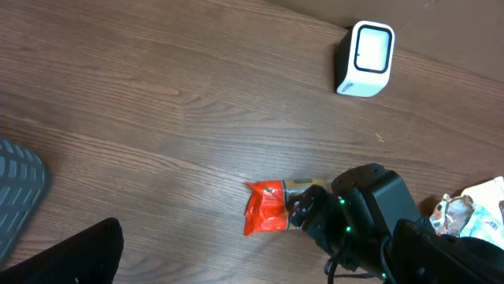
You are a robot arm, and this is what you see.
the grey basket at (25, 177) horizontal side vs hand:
left
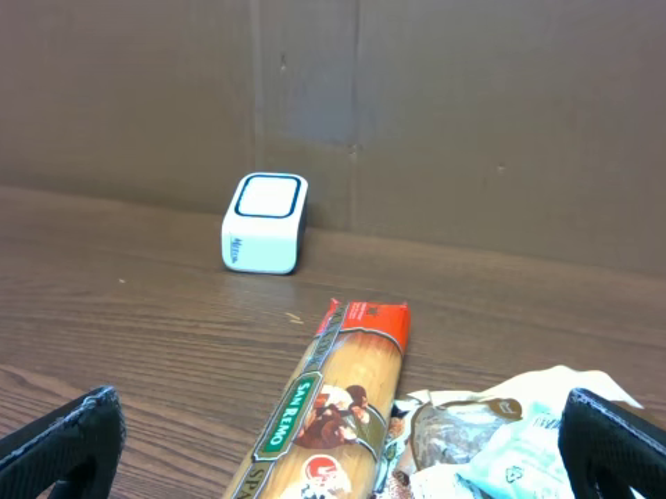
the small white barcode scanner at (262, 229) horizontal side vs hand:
left
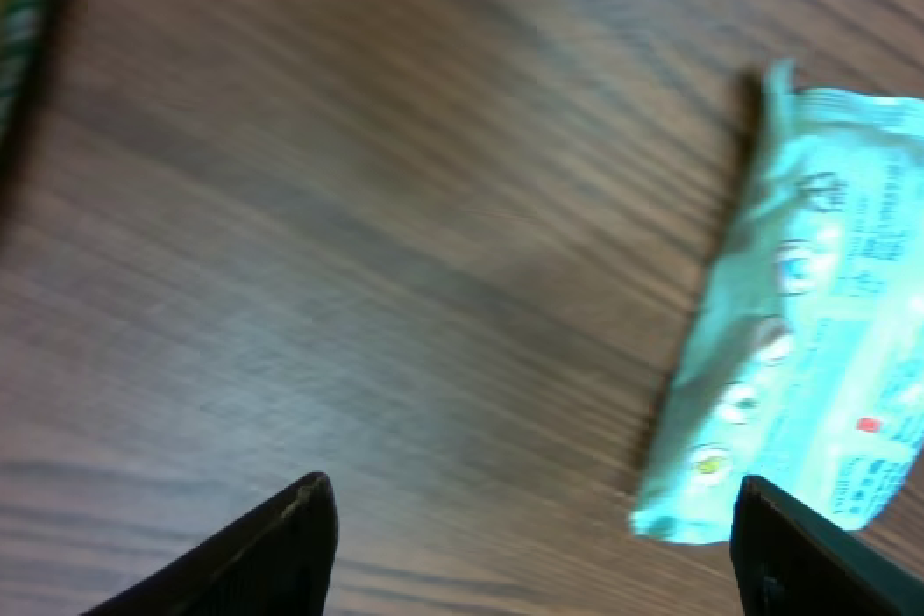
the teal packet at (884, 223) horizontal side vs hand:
right
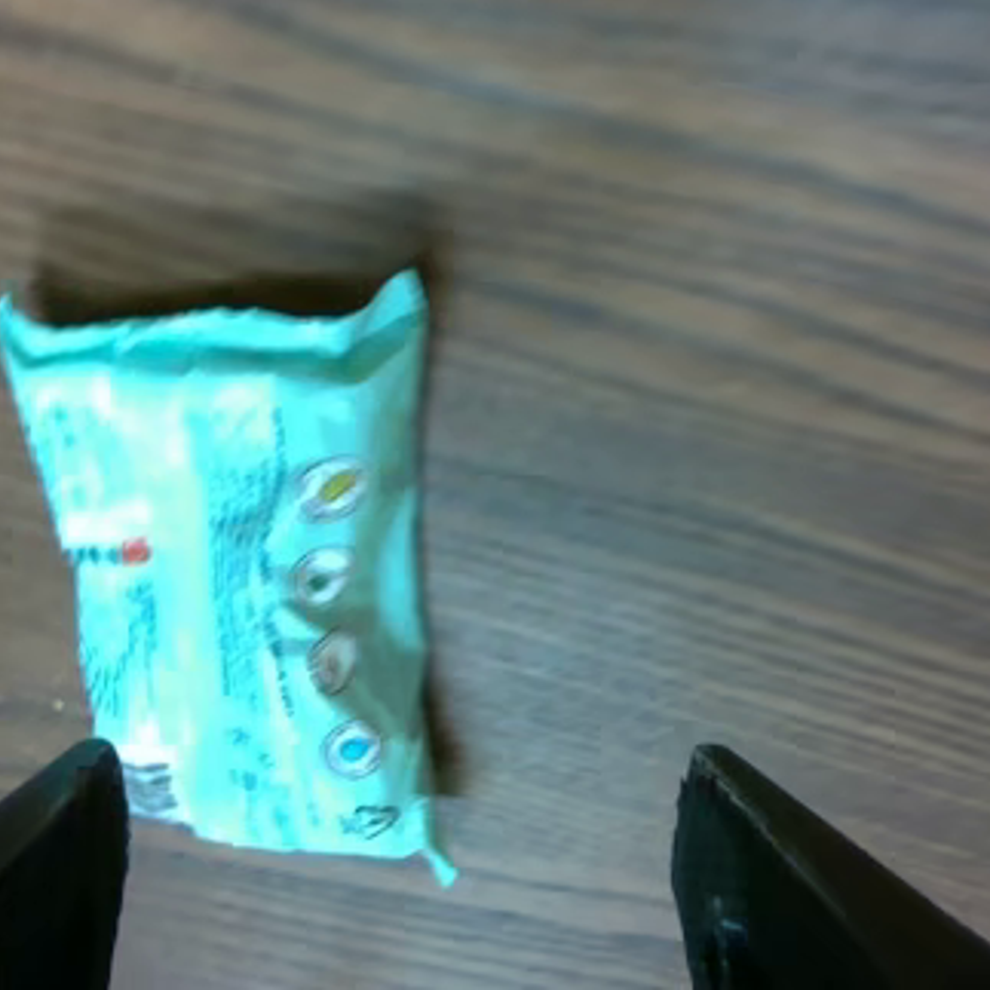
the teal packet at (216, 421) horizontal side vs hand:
left
